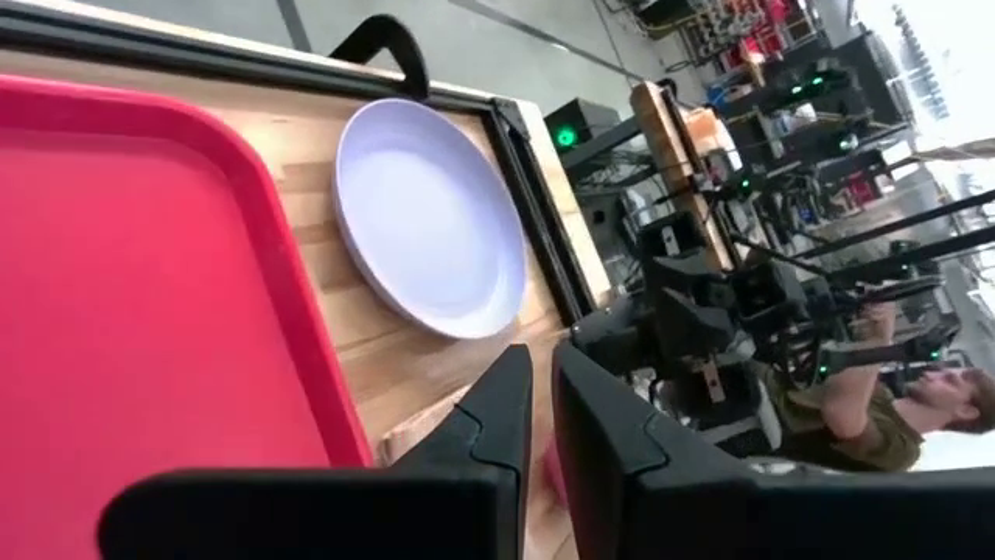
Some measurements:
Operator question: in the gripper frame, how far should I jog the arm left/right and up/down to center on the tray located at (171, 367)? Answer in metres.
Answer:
0.211 meters to the left, 0.096 meters down
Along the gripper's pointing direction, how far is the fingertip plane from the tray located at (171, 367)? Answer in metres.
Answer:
0.171 meters
